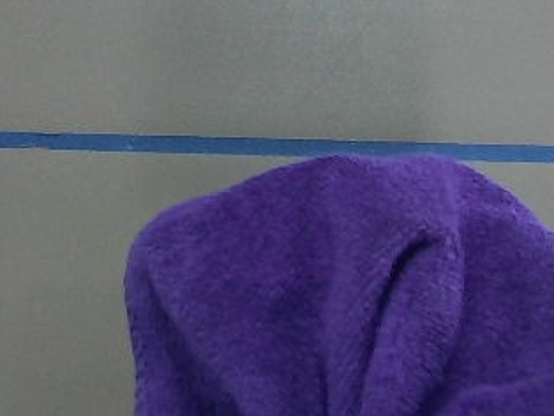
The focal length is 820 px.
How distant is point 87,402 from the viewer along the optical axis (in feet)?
1.471

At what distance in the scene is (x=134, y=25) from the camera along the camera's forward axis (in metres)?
0.480

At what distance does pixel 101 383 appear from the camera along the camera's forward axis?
17.70 inches

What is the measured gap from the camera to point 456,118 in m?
0.464

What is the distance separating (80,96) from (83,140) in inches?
1.03

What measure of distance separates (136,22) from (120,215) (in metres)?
0.115

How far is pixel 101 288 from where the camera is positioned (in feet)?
1.501

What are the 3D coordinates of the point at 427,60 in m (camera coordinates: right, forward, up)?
(0.087, 0.470, 0.085)

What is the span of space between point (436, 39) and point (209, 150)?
5.77 inches

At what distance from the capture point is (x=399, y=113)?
466 mm

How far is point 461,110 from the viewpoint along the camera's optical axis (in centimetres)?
46.4

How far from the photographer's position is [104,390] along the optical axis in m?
0.449

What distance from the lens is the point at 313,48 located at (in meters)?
0.474

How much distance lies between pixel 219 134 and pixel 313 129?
0.176 feet

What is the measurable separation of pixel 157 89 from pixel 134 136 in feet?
0.101

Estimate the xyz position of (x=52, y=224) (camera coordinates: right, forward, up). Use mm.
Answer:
(-127, 464, -9)

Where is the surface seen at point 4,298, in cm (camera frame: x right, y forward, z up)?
(-15.1, 45.9, -5.1)

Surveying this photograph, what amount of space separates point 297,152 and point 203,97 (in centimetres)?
6.3
